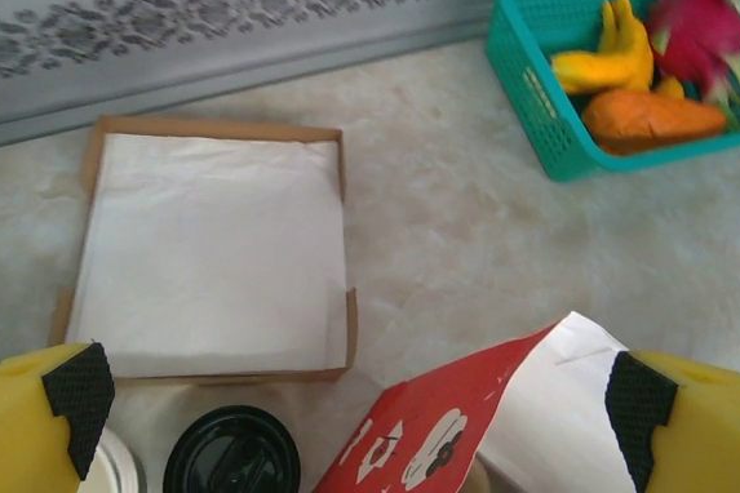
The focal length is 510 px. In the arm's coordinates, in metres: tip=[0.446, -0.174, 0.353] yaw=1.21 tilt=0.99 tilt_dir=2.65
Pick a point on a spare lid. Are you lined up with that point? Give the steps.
Spare lid: pixel (231, 456)
Spot straight below the gripper: (267, 447)
Error right in the picture ≈ -0.024 m
Error up in the picture ≈ -0.006 m
Picture right, in the arm's axes = (cos(yaw), sin(yaw)) = (cos(1.21), sin(1.21)) = (0.353, 0.936)
Picture up, in the arm's axes = (-sin(yaw), cos(yaw)) = (-0.936, 0.353)
Move = error right · picture right + error up · picture up = -0.024 · (0.353, 0.936) + (-0.006) · (-0.936, 0.353) = (-0.003, -0.025) m
Goal = tip + move = (0.446, -0.174) + (-0.003, -0.025) = (0.443, -0.199) m
Distance to move = √((-0.003)² + (-0.025)²) = 0.025 m
Lined up (within 0.02 m)? 0.025 ≥ 0.02, so no
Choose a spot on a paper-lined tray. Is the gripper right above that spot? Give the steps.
Paper-lined tray: pixel (211, 248)
Spot straight below the gripper: (267, 447)
Error right in the picture ≈ -0.059 m
Error up in the picture ≈ 0.142 m
Picture right, in the arm's axes = (cos(yaw), sin(yaw)) = (cos(1.21), sin(1.21)) = (0.353, 0.936)
Picture up, in the arm's axes = (-sin(yaw), cos(yaw)) = (-0.936, 0.353)
Move = error right · picture right + error up · picture up = -0.059 · (0.353, 0.936) + 0.142 · (-0.936, 0.353) = (-0.154, -0.005) m
Goal = tip + move = (0.446, -0.174) + (-0.154, -0.005) = (0.292, -0.179) m
Distance to move = √((-0.154)² + (-0.005)²) = 0.154 m
Lined up (within 0.02 m)? 0.154 ≥ 0.02, so no
